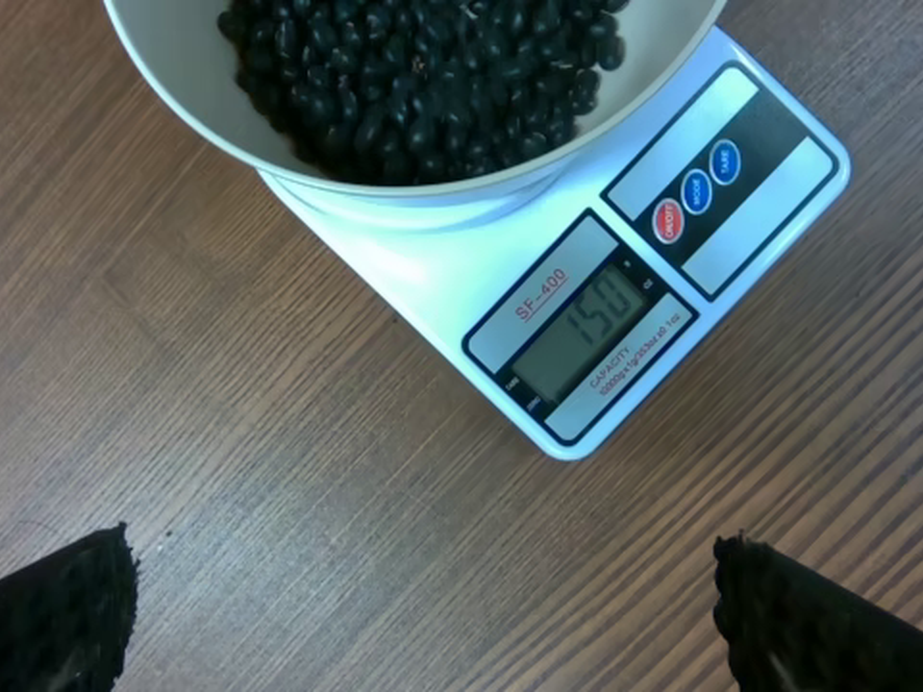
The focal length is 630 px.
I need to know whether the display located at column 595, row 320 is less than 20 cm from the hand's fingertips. yes
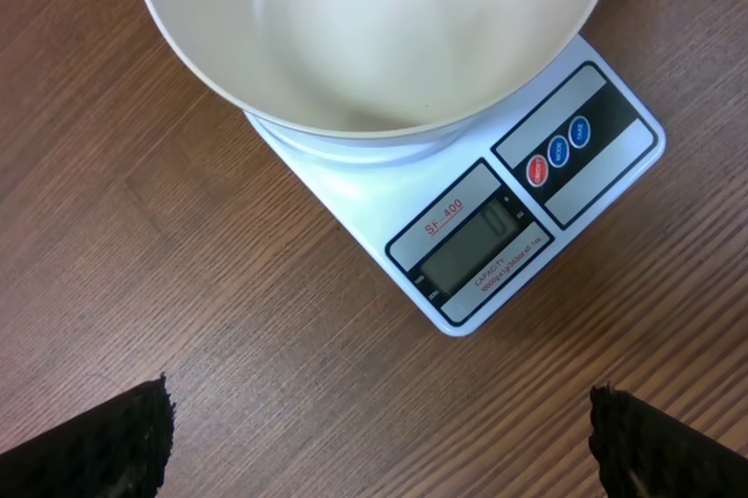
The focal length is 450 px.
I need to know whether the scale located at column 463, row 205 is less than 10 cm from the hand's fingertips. no
